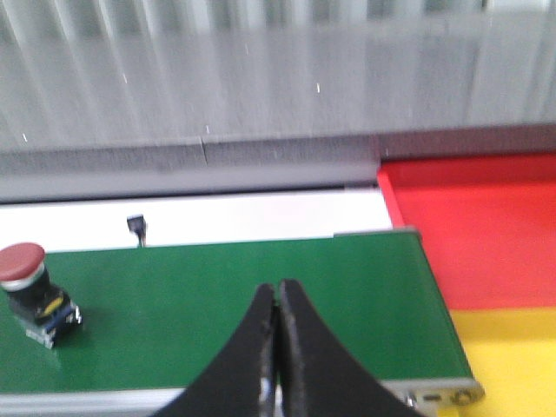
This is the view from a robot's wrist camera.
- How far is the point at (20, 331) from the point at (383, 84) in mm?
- roughly 545 mm
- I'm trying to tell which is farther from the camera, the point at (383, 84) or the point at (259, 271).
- the point at (383, 84)
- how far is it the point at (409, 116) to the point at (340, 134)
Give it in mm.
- roughly 94 mm
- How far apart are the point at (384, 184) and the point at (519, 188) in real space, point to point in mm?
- roughly 174 mm
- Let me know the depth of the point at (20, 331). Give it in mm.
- roughly 336 mm
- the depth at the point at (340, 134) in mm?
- roughly 513 mm
